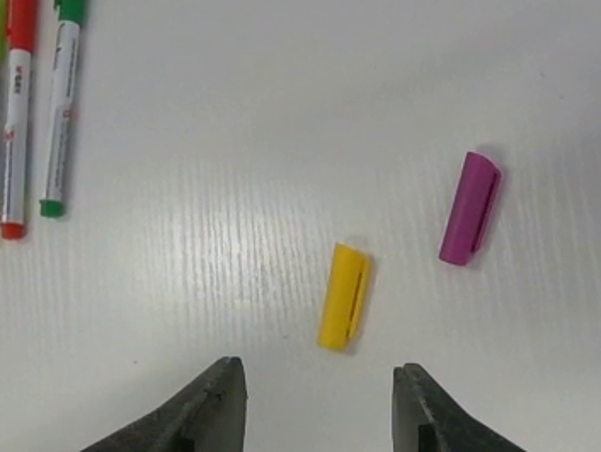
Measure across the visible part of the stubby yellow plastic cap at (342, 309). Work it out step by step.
Real size ≈ 4.1 cm
Edge pixels: (334, 349), (355, 248)
Apparent size = √((355 − 334)² + (349 − 248)²) = 103 px
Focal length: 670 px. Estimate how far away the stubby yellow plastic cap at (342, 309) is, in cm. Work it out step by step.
Distance from the camera = focal length × real size ÷ apparent size = 670 × 4.1 ÷ 103 = 26.7 cm
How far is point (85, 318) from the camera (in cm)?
32.1
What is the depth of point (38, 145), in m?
0.346
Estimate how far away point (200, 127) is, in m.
0.308
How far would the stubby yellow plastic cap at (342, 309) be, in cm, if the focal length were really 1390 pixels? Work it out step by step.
Distance from the camera = focal length × real size ÷ apparent size = 1390 × 4.1 ÷ 103 = 55.3 cm
